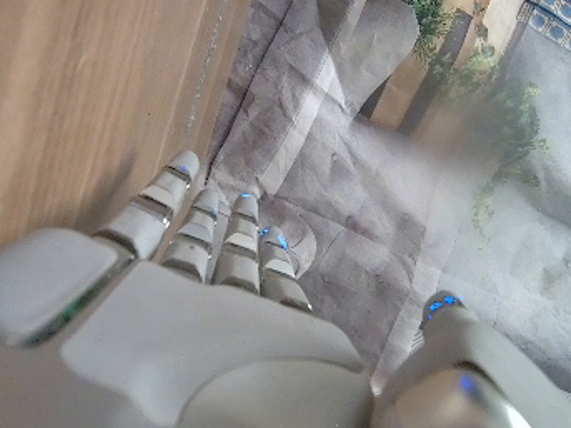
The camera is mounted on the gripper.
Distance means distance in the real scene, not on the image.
Operator: Tell me the distance between pixel (x=536, y=154) and pixel (x=518, y=310).
Robot: 260 mm
Operator: Pixel (x=475, y=60) or pixel (x=518, y=310), which one's closer?
Robot: pixel (x=475, y=60)
Operator: Need the farther of pixel (x=546, y=333) and pixel (x=79, y=142) from the camera.
Robot: pixel (x=546, y=333)
